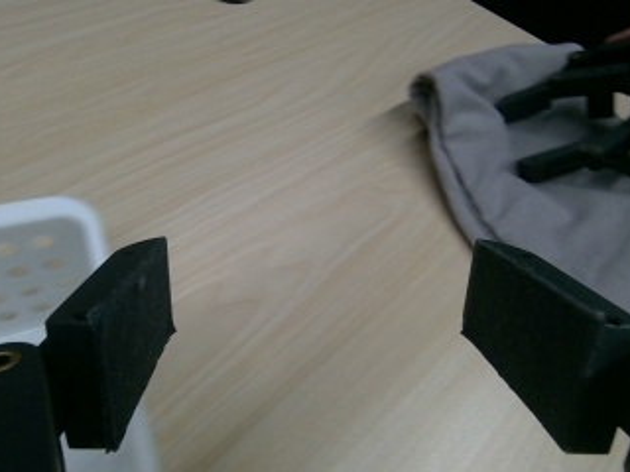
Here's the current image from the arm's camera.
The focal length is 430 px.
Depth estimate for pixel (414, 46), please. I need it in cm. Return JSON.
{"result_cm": 42.9}
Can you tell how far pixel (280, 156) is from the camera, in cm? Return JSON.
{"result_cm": 30.4}
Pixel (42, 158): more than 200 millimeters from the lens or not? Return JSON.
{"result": true}
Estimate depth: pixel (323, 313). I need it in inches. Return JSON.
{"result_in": 9.4}
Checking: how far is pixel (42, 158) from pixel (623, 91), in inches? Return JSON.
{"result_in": 16.0}
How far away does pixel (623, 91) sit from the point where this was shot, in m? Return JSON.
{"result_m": 0.325}
